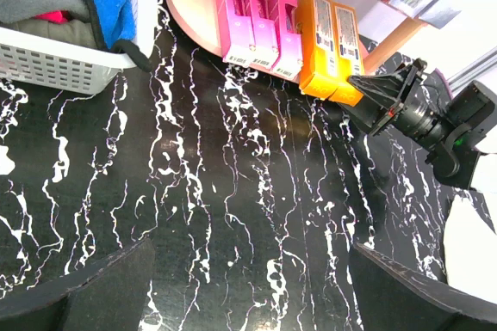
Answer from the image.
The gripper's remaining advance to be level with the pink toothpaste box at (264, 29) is 42 centimeters.
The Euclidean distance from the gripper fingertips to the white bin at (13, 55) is 30 centimeters.
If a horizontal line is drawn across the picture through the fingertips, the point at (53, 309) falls below it.
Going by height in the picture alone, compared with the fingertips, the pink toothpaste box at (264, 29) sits higher.
